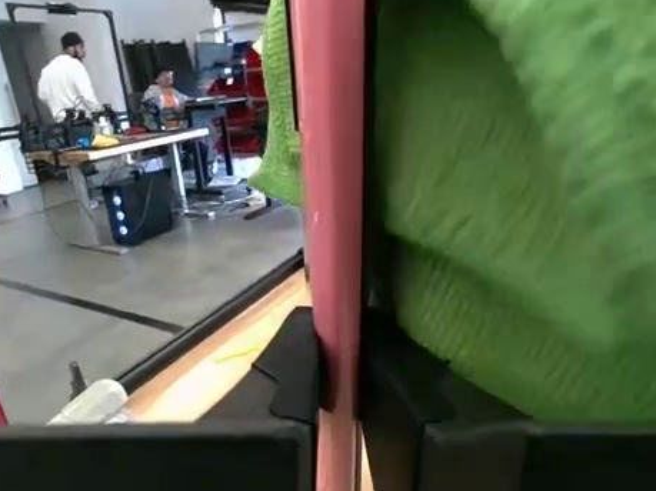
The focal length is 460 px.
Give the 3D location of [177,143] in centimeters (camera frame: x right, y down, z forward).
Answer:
(-134.8, -91.5, 407.7)

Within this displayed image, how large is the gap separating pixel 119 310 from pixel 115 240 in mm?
1243

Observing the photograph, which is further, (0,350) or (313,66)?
(0,350)

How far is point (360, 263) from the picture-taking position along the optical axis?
0.080m

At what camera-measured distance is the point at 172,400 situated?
0.497 metres

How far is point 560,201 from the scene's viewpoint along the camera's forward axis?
0.234 feet

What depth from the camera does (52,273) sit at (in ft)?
10.633

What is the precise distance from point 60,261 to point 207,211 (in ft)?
4.172

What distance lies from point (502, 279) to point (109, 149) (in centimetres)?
377.3

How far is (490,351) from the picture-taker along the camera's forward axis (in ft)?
0.262

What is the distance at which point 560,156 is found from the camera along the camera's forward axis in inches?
2.75

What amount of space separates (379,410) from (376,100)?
5.1 centimetres

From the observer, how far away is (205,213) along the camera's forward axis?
4.095 m

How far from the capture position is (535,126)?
0.070 metres

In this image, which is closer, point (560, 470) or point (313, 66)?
point (560, 470)

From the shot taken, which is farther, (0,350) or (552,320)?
(0,350)

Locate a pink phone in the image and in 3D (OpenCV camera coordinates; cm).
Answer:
[339, 207], at (0.2, -0.6, 7.4)

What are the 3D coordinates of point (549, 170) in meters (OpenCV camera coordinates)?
(0.033, -0.011, 0.071)
